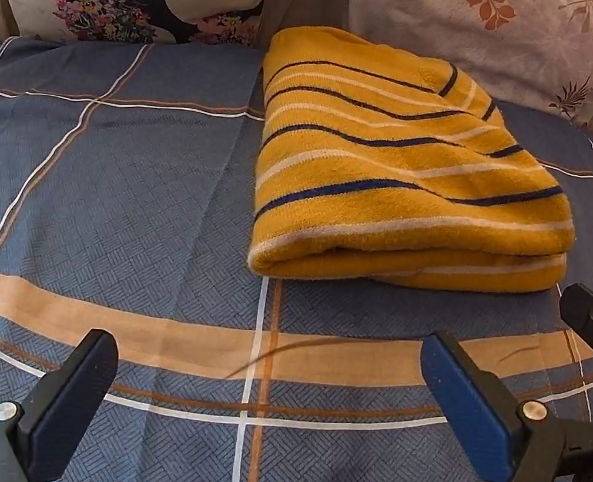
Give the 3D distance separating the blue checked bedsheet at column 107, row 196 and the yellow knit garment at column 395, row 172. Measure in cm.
18.0
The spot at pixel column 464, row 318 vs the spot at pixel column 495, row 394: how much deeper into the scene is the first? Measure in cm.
12.2
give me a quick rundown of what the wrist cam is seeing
A folded yellow knit item with navy and pale stripes is lying on a blue sheet with tan, white and brown lines. Floral-patterned fabric, probably pillows, runs along the top edge. Dark gripper fingers show at the bottom corners.
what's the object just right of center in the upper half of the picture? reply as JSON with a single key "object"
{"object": "folded yellow striped knit garment or blanket"}
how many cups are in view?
zero, no cups
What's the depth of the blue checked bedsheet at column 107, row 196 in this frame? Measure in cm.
21.4
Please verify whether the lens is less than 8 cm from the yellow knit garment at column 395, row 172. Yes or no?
No.
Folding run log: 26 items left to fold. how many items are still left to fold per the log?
26 items
